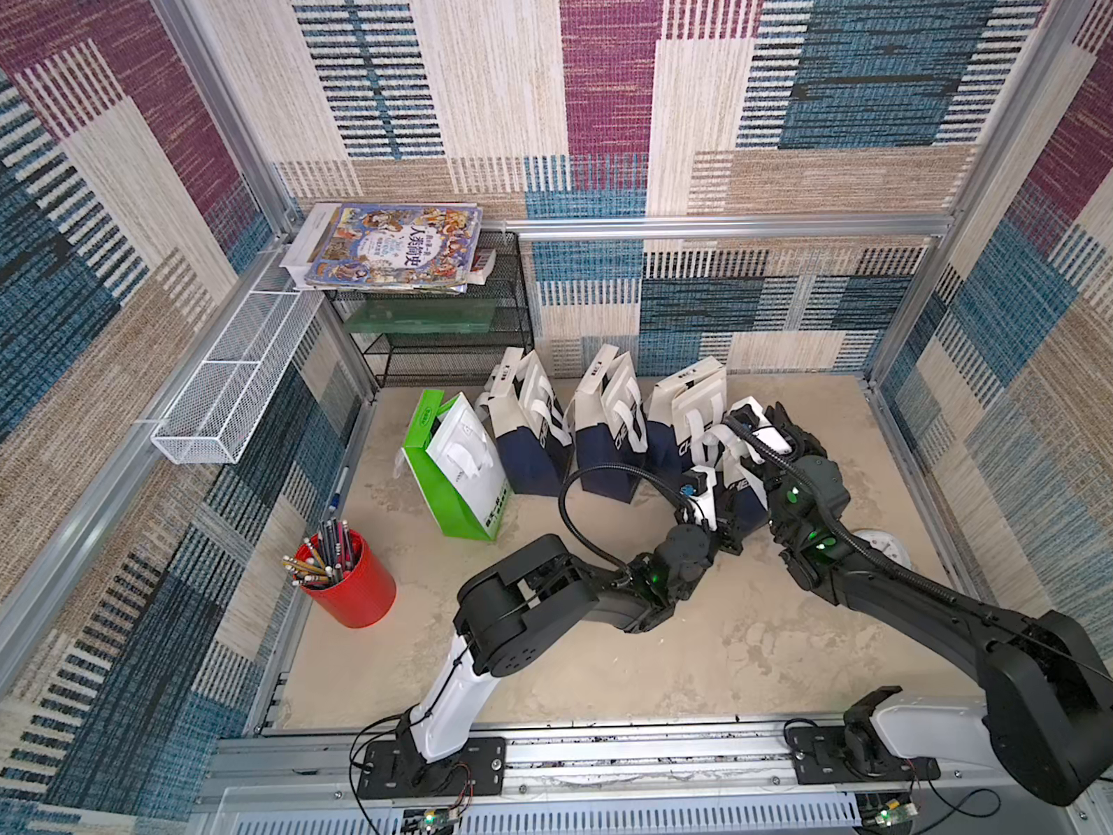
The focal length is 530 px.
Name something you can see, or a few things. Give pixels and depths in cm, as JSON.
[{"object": "green white takeout bag", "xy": [453, 461], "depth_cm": 80.8}, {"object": "black wire mesh shelf", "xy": [402, 338], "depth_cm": 115.9}, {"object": "green folder on shelf", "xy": [400, 315], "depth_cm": 100.0}]
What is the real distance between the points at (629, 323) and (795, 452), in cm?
55.8
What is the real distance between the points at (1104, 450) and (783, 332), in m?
0.607
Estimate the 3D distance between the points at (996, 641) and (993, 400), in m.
0.605
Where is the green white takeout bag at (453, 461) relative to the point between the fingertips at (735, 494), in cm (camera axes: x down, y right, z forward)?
-5.7, -44.6, -6.1
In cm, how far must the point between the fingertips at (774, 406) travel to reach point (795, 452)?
10.5
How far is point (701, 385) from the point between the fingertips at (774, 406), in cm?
11.6
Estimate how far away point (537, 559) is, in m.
0.562
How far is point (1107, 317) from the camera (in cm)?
69.3
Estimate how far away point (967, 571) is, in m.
0.981
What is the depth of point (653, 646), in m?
0.858
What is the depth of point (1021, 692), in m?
0.417
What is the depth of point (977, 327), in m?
0.935
